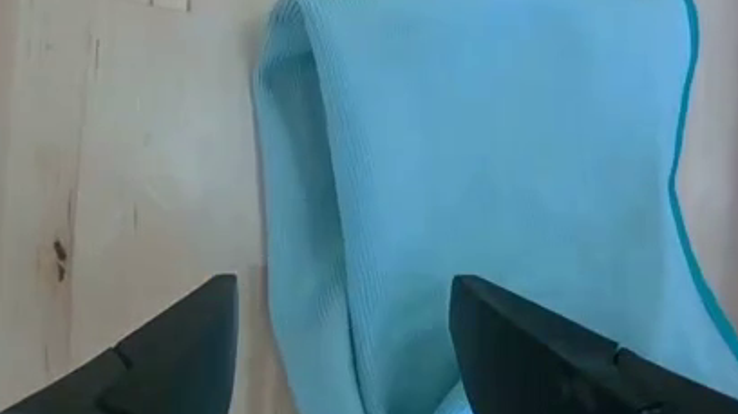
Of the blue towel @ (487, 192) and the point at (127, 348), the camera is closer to the point at (127, 348).
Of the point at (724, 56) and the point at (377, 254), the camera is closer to the point at (377, 254).
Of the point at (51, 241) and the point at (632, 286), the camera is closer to the point at (51, 241).
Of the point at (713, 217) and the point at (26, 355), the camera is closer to the point at (26, 355).
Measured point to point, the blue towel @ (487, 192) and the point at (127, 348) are 14.3 centimeters apart.
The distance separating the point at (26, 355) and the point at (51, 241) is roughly 3.0 centimeters.
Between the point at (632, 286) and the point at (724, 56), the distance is 12.0 centimeters.
